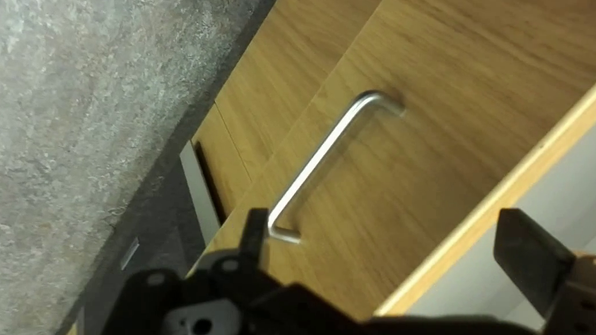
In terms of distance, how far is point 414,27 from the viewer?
0.254 meters

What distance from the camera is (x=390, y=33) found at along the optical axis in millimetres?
267

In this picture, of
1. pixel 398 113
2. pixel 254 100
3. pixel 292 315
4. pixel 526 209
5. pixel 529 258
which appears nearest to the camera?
pixel 292 315

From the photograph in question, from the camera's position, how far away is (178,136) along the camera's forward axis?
1.068m

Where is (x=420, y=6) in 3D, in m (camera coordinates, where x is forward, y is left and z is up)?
(0.254, -0.073, 0.097)

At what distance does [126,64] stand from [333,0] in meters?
0.473

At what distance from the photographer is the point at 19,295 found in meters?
1.183

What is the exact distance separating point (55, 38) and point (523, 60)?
0.876m

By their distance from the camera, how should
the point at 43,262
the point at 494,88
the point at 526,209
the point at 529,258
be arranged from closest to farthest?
the point at 529,258 → the point at 494,88 → the point at 526,209 → the point at 43,262

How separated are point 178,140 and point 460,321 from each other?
1041 mm

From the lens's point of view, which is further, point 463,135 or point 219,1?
point 219,1

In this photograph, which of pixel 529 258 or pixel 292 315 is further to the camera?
pixel 529 258

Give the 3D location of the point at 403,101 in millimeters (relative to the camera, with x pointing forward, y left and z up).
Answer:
(247, -62, 39)

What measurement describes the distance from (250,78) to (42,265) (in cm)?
80.0

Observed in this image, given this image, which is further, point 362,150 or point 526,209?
point 526,209

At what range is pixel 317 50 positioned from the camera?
2.319ft

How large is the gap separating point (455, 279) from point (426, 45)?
333 mm

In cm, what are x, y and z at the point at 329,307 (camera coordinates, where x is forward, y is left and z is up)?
(9.1, -0.7, -3.0)

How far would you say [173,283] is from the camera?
0.353 ft

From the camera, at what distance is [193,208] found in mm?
820

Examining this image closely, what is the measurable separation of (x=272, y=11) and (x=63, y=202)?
0.696 m

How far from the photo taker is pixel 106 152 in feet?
3.328

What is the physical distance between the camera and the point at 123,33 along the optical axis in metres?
0.867
